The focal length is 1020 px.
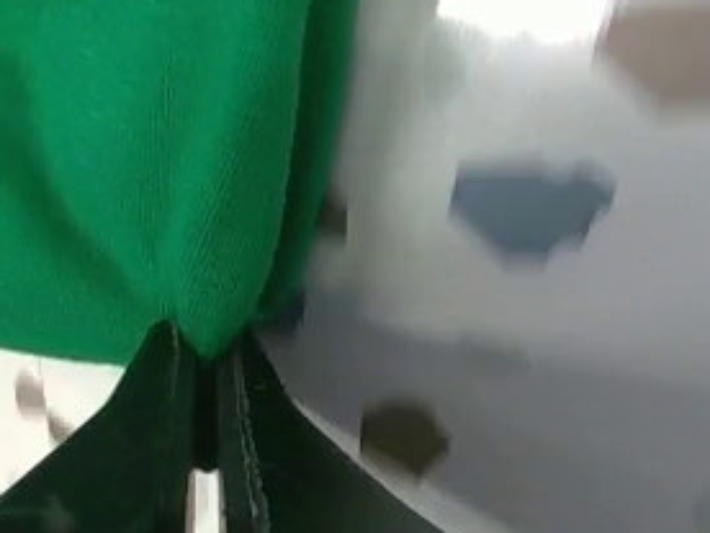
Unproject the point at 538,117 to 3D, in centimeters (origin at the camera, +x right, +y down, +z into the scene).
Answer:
(1.9, -1.6, 11.2)

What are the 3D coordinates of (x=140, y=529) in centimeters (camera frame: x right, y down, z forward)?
(-1.6, 1.9, 7.4)

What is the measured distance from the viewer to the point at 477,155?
11.8 cm

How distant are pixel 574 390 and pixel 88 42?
0.074m

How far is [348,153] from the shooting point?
12.6 cm

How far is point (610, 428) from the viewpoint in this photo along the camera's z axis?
125 mm

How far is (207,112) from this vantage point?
0.390ft

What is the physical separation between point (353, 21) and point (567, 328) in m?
0.043

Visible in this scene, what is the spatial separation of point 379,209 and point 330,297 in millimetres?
17

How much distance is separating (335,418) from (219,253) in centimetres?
3.6

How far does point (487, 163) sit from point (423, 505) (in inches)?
2.13

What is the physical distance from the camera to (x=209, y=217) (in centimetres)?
12.2

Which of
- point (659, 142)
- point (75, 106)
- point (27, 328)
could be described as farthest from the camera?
point (27, 328)

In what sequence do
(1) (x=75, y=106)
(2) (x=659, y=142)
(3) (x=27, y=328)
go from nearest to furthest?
(2) (x=659, y=142), (1) (x=75, y=106), (3) (x=27, y=328)

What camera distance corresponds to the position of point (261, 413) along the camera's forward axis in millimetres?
106

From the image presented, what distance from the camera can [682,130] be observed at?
4.14 inches

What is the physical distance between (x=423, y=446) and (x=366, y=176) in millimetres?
39

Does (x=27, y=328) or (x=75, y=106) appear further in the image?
(x=27, y=328)

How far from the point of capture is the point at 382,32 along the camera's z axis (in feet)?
0.383

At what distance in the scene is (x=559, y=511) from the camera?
0.134 m

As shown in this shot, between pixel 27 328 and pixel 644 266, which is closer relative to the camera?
pixel 644 266

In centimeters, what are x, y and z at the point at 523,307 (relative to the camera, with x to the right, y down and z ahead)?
(2.0, 0.5, 12.4)

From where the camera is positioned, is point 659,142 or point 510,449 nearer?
point 659,142
